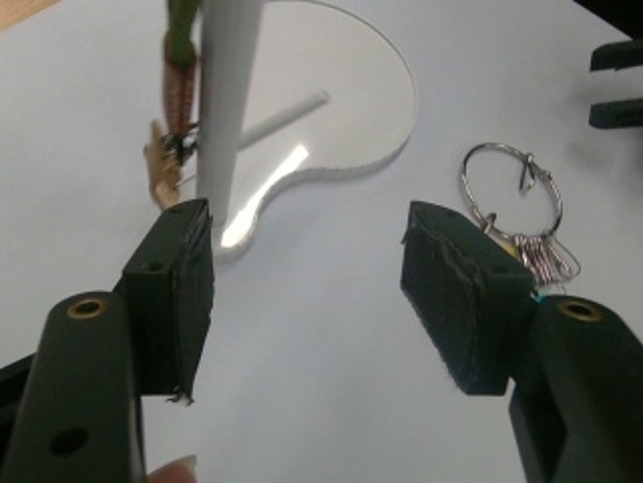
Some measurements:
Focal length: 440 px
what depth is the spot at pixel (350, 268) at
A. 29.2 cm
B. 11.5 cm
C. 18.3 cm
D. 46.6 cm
A
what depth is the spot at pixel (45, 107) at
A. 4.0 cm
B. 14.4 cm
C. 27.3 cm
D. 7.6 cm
C
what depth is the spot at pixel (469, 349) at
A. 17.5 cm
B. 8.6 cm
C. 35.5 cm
B
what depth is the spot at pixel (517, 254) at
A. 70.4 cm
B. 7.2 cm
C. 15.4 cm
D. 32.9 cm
D
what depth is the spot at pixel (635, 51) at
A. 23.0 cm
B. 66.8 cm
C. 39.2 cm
C
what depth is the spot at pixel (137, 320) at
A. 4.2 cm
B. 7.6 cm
B
